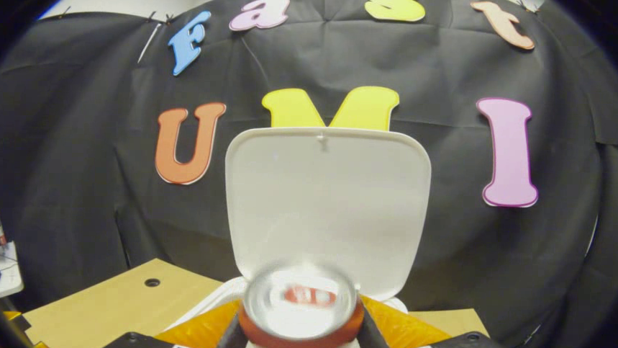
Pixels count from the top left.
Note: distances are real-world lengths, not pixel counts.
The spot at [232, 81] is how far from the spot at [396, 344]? It comes to 784 mm.
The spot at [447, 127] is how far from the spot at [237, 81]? It comes to 622 mm.
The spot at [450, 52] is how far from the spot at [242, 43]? It comes to 652 mm.
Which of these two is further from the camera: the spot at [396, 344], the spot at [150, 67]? My answer is the spot at [150, 67].
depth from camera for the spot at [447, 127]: The spot at [447, 127] sits about 471 mm away.
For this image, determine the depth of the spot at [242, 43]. Depth: 654 mm.
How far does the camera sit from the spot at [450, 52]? Roughly 459 mm.
